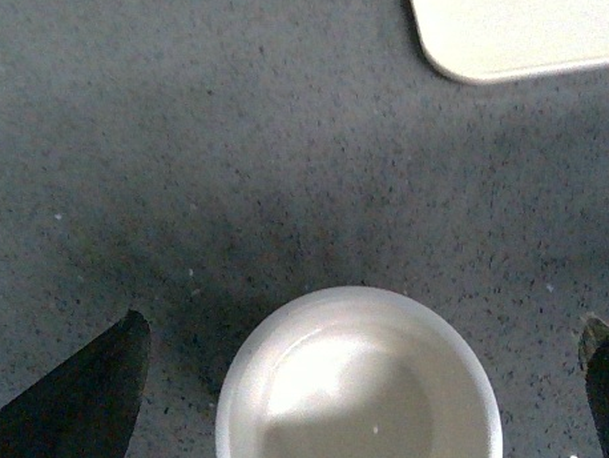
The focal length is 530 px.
<question>Is distance camera to pixel 289,238 smaller than 60 cm? Format: JSON</question>
<answer>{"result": true}</answer>
<question>Is distance camera to pixel 156,7 smaller than 78 cm? Format: JSON</question>
<answer>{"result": true}</answer>
<question>Is distance camera to pixel 406,147 smaller than 10 cm? Format: JSON</question>
<answer>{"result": false}</answer>
<question>Is distance camera to pixel 488,132 smaller than 70 cm? Format: JSON</question>
<answer>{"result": true}</answer>
<question>Is distance camera to pixel 52,405 smaller than 6 cm? Format: JSON</question>
<answer>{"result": false}</answer>
<question>Is distance camera to pixel 342,350 smaller than 40 cm? Format: JSON</question>
<answer>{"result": true}</answer>
